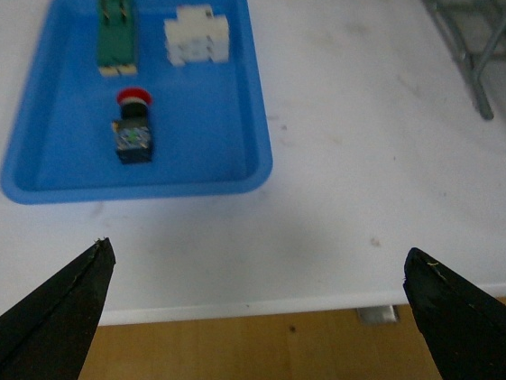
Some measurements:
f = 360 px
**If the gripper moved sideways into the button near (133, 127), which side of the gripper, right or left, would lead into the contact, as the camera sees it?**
Left.

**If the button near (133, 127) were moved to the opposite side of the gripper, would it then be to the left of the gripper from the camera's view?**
No.

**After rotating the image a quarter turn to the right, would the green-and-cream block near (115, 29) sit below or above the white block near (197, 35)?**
Above.

